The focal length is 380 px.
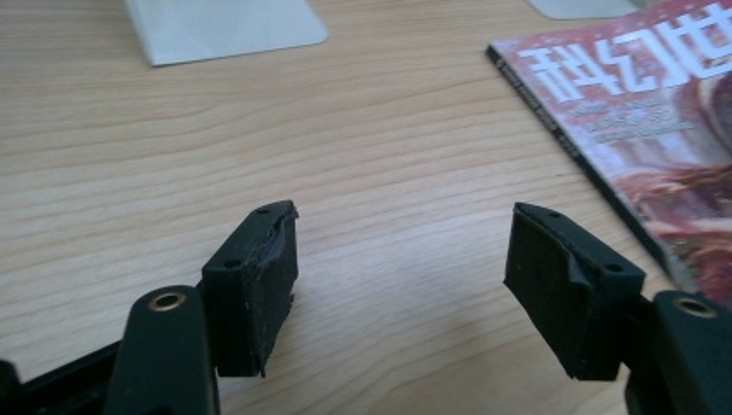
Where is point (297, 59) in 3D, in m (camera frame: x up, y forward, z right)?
(0.071, 0.178, -0.033)

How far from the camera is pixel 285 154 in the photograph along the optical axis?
0.14 metres

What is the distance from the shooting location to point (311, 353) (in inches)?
4.03

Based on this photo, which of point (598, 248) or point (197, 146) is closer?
point (598, 248)

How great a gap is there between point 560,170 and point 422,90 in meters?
0.07

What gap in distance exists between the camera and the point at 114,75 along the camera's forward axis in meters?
0.15

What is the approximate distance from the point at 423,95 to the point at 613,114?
0.09 meters

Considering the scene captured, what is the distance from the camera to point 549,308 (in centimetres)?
7.8

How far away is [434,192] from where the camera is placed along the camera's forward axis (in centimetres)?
14.1

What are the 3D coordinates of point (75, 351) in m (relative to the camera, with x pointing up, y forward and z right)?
(-0.037, 0.095, -0.074)

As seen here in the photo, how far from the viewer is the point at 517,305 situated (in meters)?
0.12

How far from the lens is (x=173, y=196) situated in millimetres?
126

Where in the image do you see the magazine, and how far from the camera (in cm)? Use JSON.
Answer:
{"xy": [656, 111], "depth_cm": 17.9}

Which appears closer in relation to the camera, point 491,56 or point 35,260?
point 35,260

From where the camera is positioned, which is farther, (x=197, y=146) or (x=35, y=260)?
(x=197, y=146)

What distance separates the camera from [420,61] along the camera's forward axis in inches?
7.52

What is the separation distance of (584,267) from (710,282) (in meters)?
0.09

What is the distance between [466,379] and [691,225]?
0.352ft
